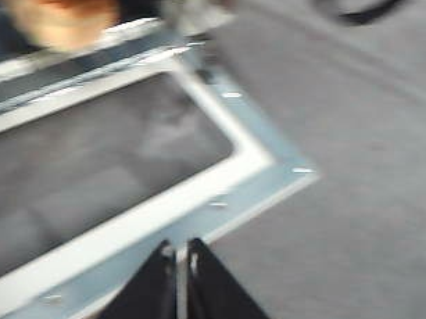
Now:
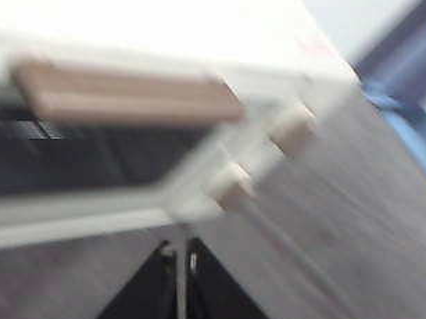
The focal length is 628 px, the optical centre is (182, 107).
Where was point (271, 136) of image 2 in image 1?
out of view
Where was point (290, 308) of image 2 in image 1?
[336, 88]
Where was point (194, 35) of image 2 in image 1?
out of view
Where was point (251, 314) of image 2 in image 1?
on the gripper
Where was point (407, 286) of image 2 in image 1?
out of view
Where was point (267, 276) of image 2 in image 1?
[306, 66]
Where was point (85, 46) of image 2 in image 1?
out of view
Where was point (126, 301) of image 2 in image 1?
on the gripper
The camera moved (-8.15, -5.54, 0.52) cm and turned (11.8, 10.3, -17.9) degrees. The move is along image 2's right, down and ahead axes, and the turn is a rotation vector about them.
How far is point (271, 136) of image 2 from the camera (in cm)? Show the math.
Same point in image 1: out of view, so can't triangulate
Depth by eye ≈ 45.9 cm
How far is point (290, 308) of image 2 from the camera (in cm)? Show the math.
Same point in image 1: (336, 88)
Lens distortion: small
Corrected for the turn = (336, 88) rotated by (-11.8, -10.3, 17.9) degrees = (202, 246)
Parallax in x = 202 - 290 = -88 px
Pixels from centre = 202 - 182 = 20 px
Depth = (focal length × move right - pixels from centre × move ahead) / parallax = (628 × (-8.15) - 20 × 0.52) / (-88) = (-5118.2 - 10.4) / (-88) = -5128.6 / (-88) = 58.3 cm
